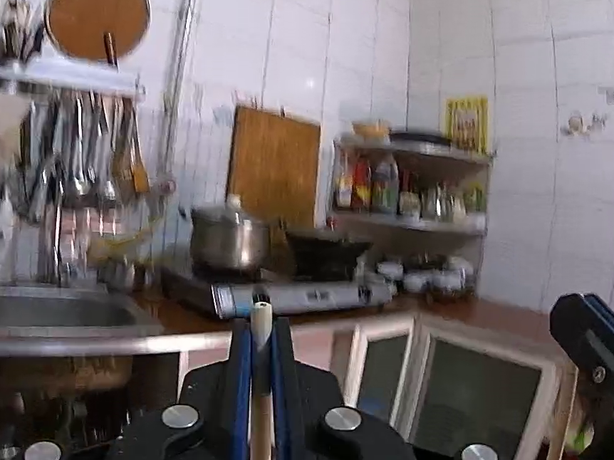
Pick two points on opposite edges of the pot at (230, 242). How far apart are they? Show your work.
True size: about 22.4 cm
Edges: (191, 233), (269, 233)
Size in pixels = 269 - 191 = 78 px
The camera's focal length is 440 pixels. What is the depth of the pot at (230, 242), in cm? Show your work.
Depth = focal length * true size / size in pixels = 440 * 22.4 / 78 = 126.4 cm
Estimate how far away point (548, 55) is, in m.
1.561
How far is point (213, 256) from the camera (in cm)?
123.7
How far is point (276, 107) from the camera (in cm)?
174.5
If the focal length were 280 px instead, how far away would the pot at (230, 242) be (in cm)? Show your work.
Depth = focal length * true size / size in pixels = 280 * 22.4 / 78 = 80.4 cm
